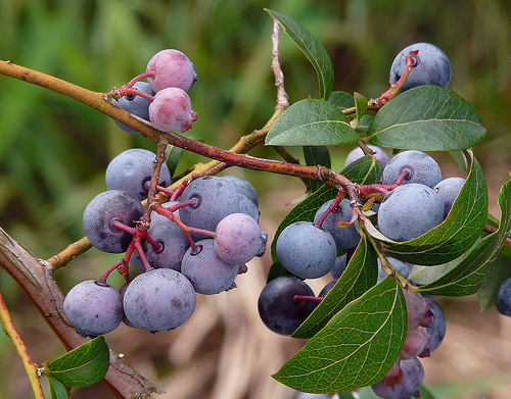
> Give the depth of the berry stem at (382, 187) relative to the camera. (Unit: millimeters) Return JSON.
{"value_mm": 155}
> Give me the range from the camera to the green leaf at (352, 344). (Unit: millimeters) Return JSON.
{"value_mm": 138}
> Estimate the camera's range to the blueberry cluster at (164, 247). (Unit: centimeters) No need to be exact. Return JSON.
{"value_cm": 15}
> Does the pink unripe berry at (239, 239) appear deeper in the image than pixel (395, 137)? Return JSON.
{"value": false}
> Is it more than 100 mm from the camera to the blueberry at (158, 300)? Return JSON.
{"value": true}
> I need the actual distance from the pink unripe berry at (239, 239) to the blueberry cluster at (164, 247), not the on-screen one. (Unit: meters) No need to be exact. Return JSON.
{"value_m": 0.02}
